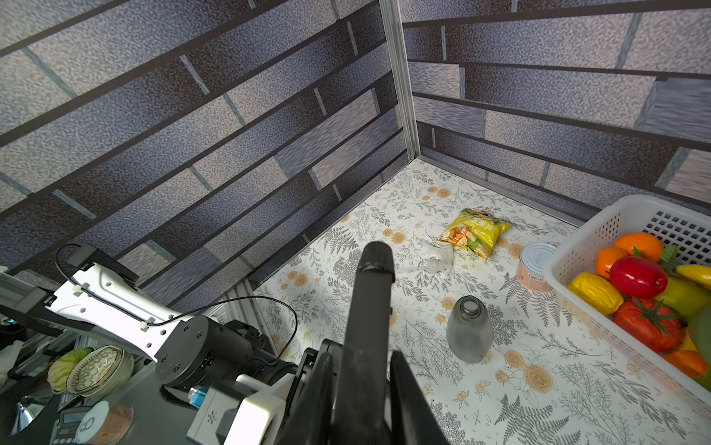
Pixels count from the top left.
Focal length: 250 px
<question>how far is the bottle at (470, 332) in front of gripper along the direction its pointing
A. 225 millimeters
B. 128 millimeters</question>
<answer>A. 225 millimeters</answer>
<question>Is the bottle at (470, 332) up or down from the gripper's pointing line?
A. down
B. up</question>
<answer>A. down</answer>
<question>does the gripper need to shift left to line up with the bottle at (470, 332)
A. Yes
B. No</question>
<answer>B. No</answer>
